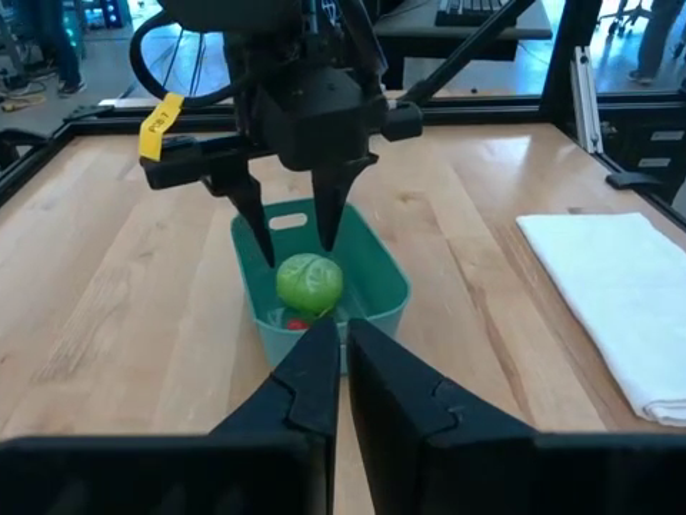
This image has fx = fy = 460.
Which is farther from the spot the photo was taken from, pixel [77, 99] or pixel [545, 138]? Pixel [77, 99].
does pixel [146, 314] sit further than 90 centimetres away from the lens No.
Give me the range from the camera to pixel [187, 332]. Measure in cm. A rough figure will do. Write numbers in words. Thirty-four centimetres.
